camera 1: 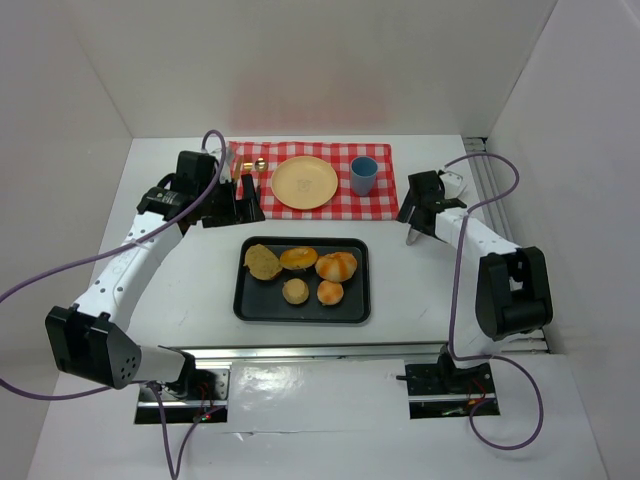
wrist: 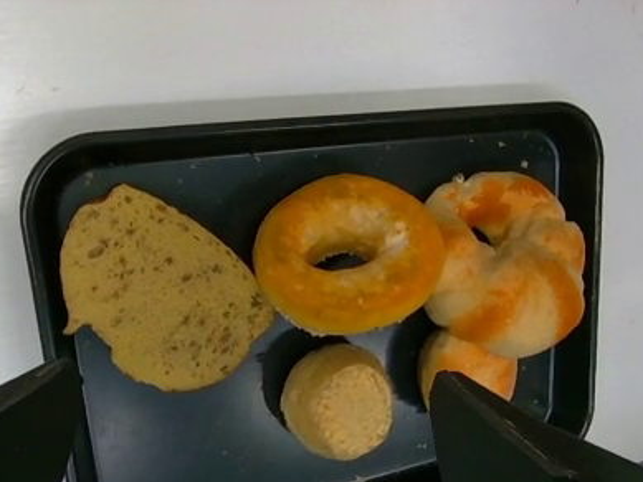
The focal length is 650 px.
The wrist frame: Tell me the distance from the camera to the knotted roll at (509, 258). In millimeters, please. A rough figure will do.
363 mm.
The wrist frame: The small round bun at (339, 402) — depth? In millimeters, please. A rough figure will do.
346 mm.
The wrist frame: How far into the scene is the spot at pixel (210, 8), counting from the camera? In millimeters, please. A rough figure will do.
332 mm.
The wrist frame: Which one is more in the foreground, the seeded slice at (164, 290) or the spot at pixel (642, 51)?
The seeded slice at (164, 290).
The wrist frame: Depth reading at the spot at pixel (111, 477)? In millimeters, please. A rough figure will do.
334 mm.
